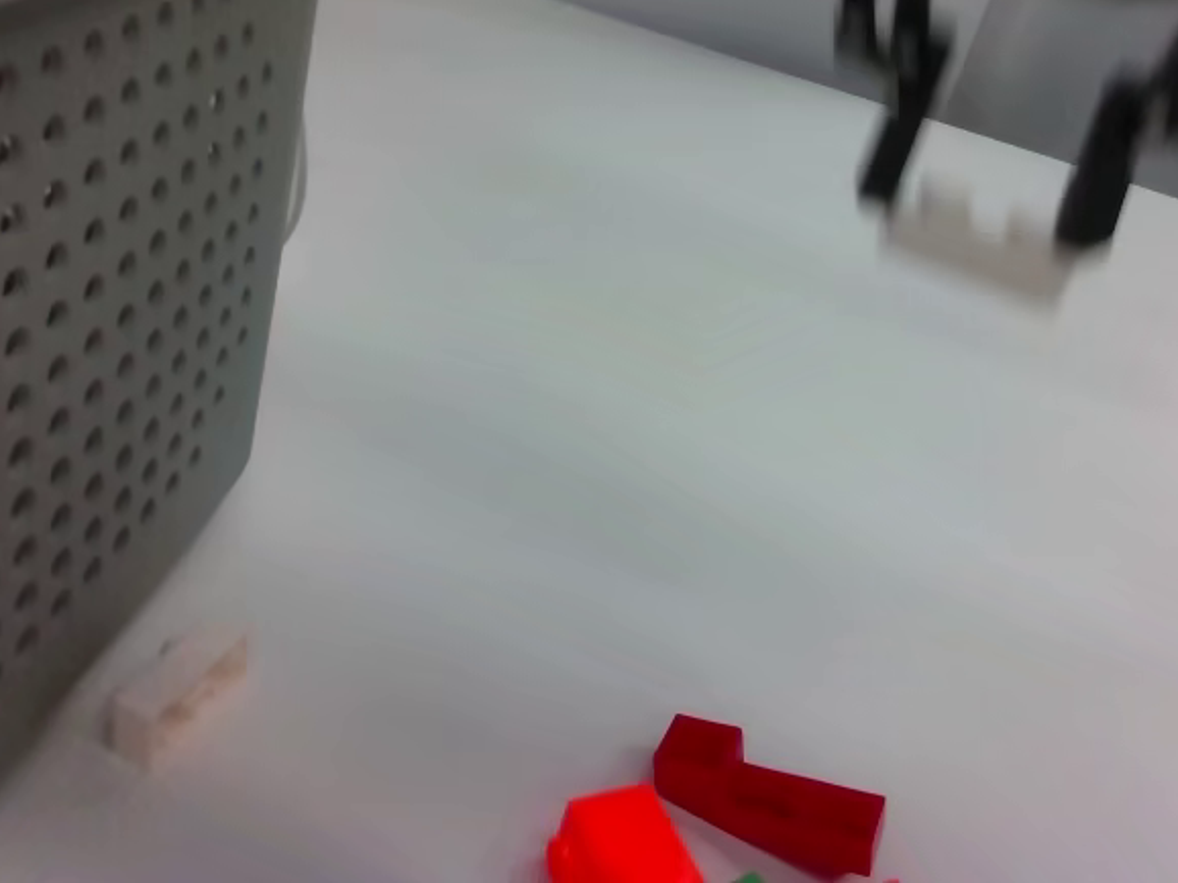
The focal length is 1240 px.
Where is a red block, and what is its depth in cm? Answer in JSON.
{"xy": [820, 826], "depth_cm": 26.4}
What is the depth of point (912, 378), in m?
0.466
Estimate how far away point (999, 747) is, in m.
0.311
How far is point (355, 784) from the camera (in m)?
0.259
